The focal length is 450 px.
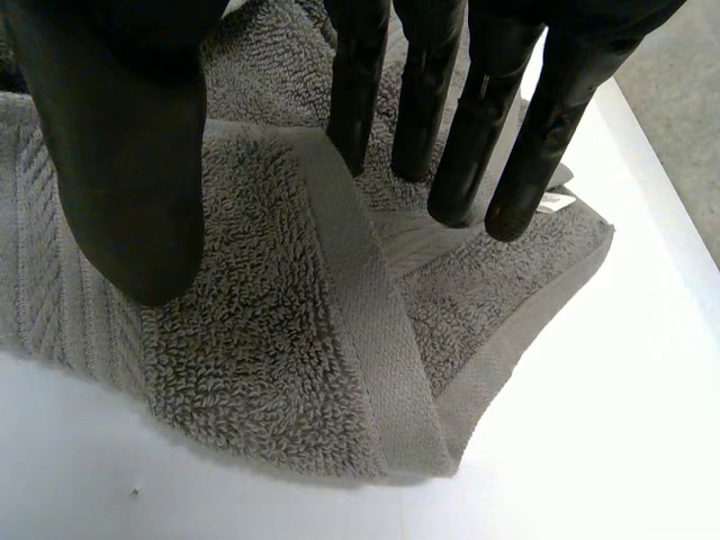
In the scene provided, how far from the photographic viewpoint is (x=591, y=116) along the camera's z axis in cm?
50.9

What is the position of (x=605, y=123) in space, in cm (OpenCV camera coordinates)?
(30.3, -17.4, 53.3)

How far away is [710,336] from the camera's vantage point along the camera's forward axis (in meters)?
0.397

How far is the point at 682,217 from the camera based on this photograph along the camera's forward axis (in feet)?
1.757

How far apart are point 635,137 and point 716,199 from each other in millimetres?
124

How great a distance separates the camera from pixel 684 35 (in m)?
0.629

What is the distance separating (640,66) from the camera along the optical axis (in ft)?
2.206

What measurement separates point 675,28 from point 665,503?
2.242ft

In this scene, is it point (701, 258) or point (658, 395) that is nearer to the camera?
point (658, 395)

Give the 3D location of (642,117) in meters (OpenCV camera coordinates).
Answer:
(0.427, -0.221, 0.653)

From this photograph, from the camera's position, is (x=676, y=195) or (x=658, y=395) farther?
(x=676, y=195)

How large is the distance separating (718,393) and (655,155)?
379mm

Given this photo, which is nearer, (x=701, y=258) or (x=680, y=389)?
(x=680, y=389)

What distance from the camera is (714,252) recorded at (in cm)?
53.7

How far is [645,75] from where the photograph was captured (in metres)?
0.664

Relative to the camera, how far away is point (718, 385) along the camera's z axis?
0.360 m

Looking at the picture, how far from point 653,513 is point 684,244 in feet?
1.156

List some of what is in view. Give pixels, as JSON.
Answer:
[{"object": "folded hem", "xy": [372, 326]}]
